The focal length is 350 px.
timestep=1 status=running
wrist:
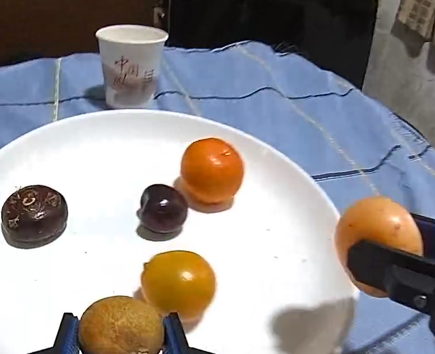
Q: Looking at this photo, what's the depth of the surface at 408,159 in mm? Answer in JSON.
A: {"answer_mm": 407}
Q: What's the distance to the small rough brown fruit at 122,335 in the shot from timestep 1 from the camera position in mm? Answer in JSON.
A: {"answer_mm": 95}
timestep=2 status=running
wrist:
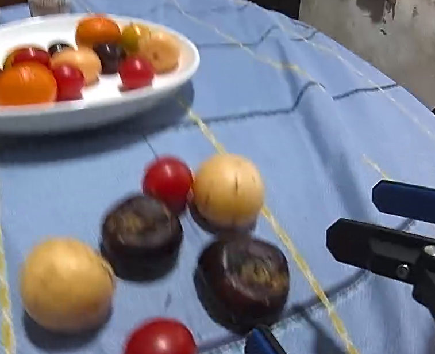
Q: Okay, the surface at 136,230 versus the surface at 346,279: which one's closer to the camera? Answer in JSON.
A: {"answer": "surface at 136,230"}
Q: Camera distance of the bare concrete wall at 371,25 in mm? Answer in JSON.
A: {"answer_mm": 1436}
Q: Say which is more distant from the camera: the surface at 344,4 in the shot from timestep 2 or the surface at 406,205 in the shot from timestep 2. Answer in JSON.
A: {"answer": "surface at 344,4 in the shot from timestep 2"}
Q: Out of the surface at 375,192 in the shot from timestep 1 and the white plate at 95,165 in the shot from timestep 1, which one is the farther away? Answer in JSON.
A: {"answer": "surface at 375,192 in the shot from timestep 1"}
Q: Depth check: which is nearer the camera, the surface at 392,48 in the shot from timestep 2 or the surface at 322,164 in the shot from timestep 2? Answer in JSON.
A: {"answer": "surface at 322,164 in the shot from timestep 2"}
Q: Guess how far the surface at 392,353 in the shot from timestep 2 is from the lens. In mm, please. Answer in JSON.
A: {"answer_mm": 155}
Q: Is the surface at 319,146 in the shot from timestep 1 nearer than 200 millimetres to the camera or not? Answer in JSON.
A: {"answer": false}
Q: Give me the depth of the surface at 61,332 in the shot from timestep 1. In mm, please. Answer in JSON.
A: {"answer_mm": 90}
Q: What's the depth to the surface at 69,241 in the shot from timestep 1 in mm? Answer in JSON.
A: {"answer_mm": 206}
